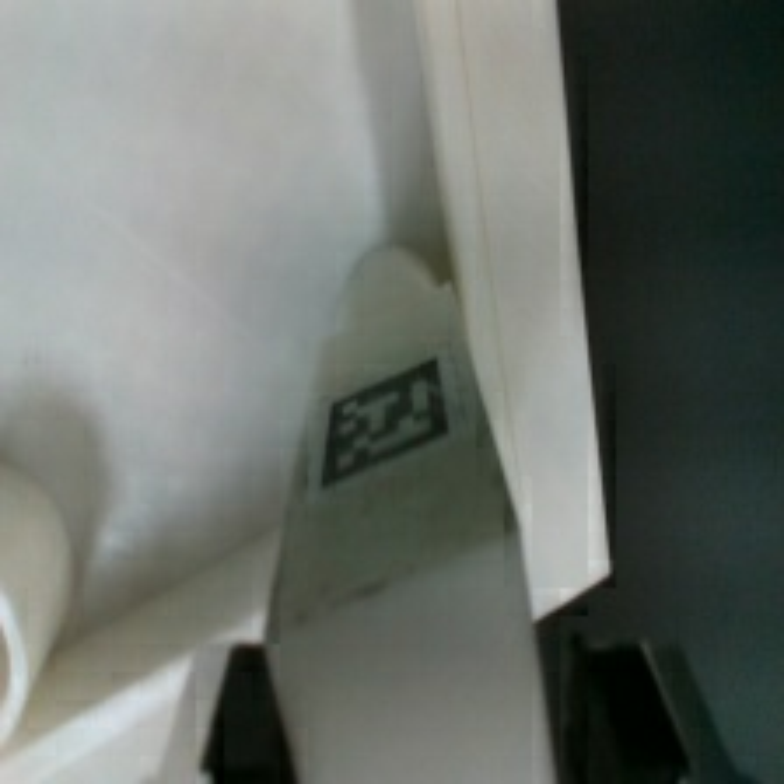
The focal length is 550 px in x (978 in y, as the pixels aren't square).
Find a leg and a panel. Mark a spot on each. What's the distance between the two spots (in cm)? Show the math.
Leg: pixel (393, 491), depth ≈ 6.9 cm
Panel: pixel (176, 246), depth ≈ 14.5 cm
Difference in the image plane ≈ 6.4 cm
Depth difference = 14.5 - 6.9 = 7.6 cm
Straight-line distance = √(difference in the image plane² + depth difference²) = √(6.4² + 7.6²) = 9.9 cm
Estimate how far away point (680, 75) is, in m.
0.15
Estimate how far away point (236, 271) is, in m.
0.15
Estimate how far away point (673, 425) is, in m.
0.17
